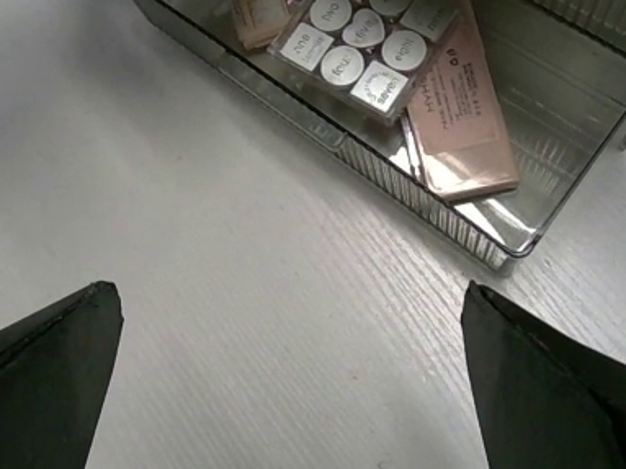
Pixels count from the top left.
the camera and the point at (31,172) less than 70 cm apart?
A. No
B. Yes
B.

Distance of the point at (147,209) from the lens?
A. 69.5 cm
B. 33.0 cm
B.

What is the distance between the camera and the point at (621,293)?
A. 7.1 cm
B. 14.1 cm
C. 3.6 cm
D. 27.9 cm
D.

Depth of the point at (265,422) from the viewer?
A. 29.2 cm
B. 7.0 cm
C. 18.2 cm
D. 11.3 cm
A.

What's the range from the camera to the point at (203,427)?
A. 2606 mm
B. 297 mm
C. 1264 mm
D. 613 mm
B.

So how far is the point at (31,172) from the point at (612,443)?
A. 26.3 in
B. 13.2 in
B.

